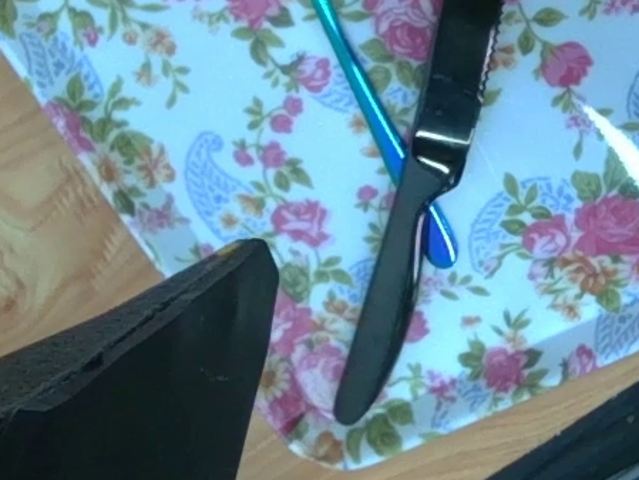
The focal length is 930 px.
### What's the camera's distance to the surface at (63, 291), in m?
0.359

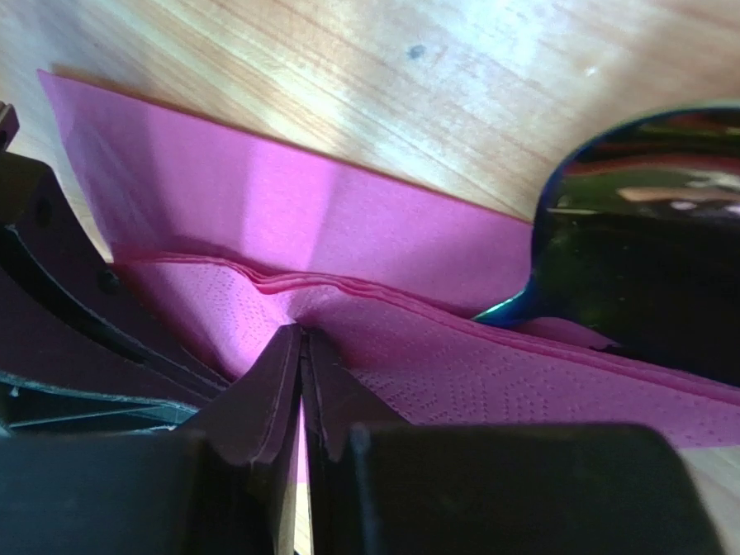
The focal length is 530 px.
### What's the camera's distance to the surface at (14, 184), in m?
0.116

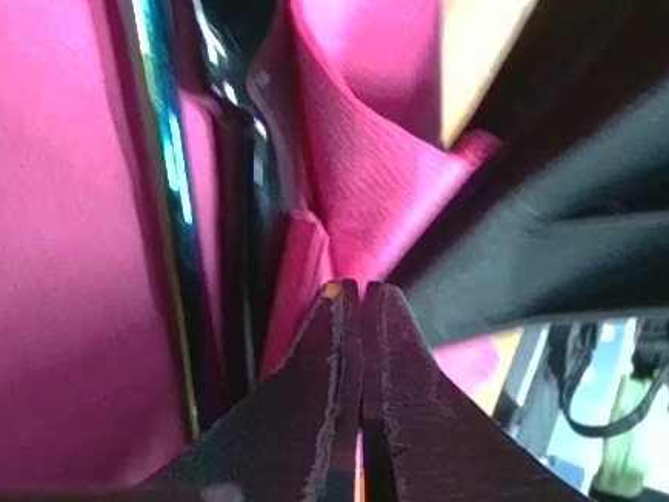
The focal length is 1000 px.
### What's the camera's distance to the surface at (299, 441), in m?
0.089

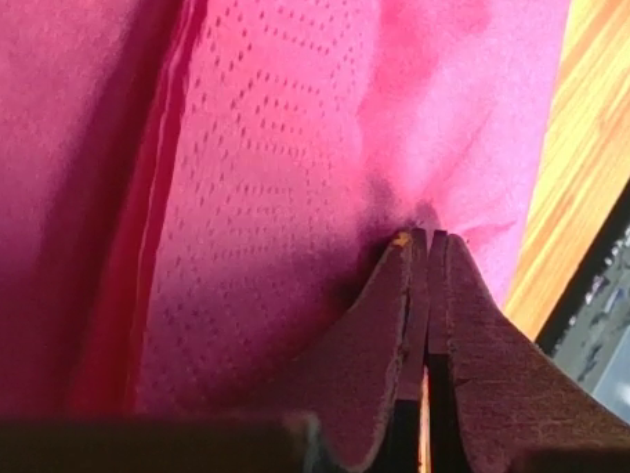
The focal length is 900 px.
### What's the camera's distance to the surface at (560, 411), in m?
0.078

